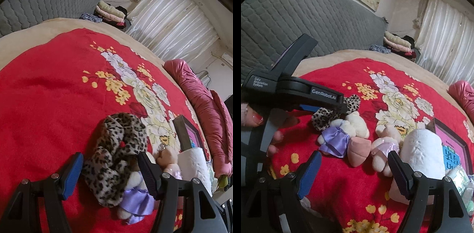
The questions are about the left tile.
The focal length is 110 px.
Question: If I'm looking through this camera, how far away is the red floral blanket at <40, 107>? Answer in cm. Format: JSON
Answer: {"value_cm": 11.6}

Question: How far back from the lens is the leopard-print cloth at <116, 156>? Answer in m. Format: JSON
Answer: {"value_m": 0.112}

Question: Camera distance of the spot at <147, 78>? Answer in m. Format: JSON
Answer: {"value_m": 0.429}

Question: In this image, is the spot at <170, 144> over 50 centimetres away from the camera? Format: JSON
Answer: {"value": false}

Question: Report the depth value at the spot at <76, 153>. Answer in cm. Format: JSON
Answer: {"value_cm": 10.3}

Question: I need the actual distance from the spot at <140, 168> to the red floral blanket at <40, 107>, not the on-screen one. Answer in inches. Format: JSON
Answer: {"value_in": 5.5}

